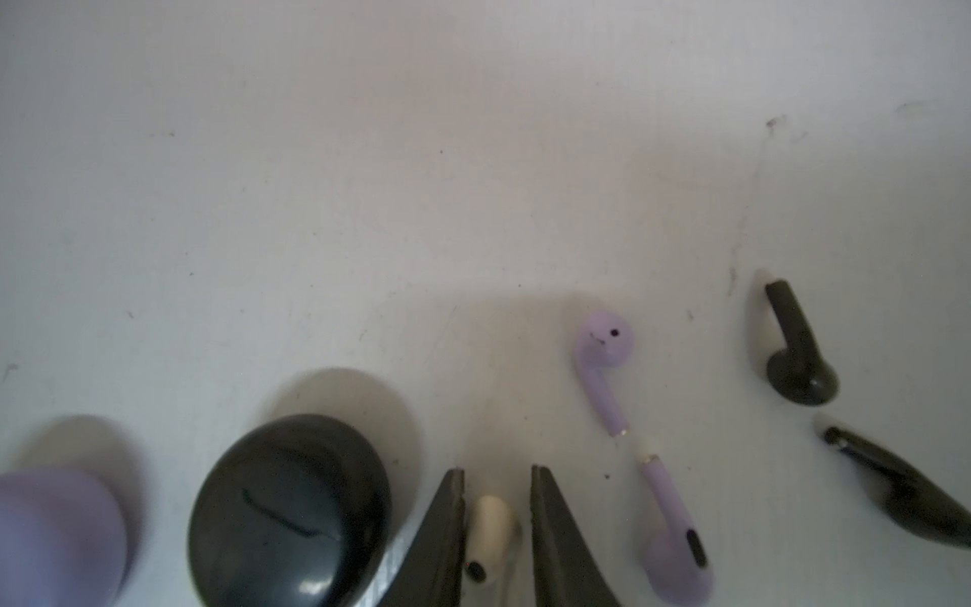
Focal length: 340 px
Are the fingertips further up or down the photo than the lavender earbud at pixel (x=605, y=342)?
down
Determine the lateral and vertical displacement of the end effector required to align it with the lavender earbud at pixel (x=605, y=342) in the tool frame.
right 0.030 m and up 0.035 m
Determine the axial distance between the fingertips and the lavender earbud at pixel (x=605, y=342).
0.016 m
